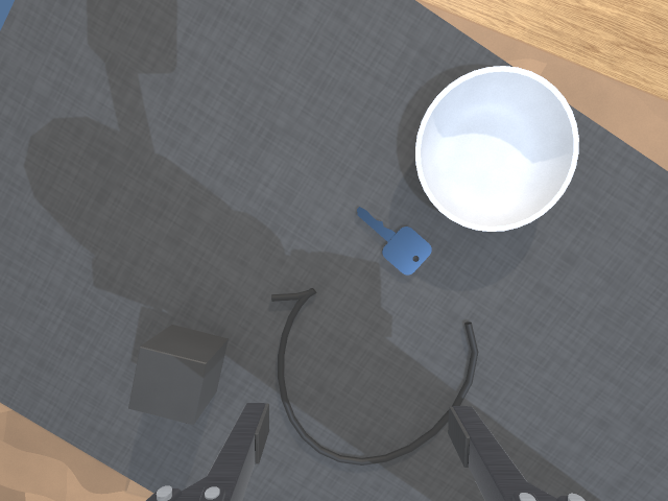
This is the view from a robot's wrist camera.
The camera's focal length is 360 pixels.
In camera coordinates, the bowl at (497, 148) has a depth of 0.215 metres.
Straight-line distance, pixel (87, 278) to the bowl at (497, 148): 0.274 metres.
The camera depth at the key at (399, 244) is 0.225 metres.
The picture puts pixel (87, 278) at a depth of 0.237 metres.
